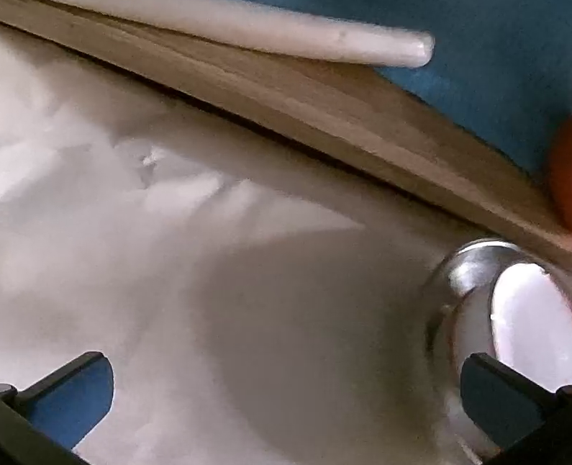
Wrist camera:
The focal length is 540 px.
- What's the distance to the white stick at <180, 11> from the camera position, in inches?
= 8.5
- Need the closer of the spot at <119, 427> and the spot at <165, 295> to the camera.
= spot at <119, 427>
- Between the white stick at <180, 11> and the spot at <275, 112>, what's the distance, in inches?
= 2.4
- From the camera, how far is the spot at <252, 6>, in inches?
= 8.8
